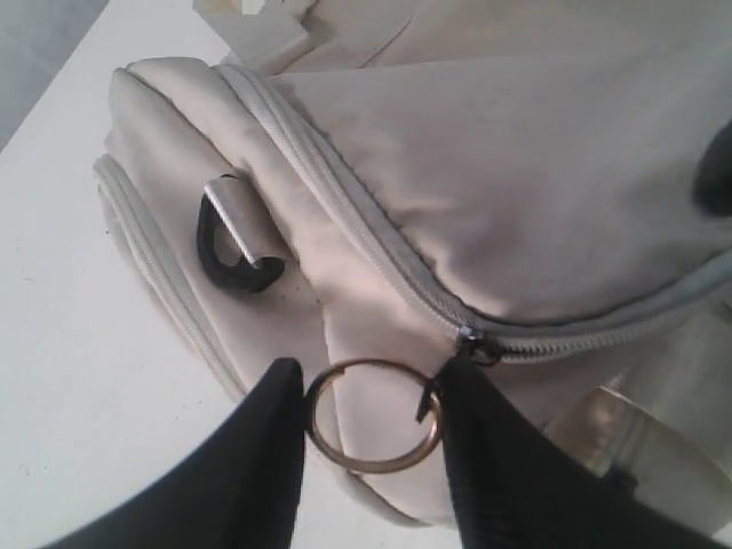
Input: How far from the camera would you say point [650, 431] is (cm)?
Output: 15.8 centimetres
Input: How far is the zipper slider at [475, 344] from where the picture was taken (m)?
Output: 0.146 metres
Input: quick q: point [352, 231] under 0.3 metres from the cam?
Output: yes
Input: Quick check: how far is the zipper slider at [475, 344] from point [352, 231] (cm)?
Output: 4.9 centimetres
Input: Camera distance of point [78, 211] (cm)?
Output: 50.4 centimetres
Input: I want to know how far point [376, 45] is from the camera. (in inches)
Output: 11.0 inches
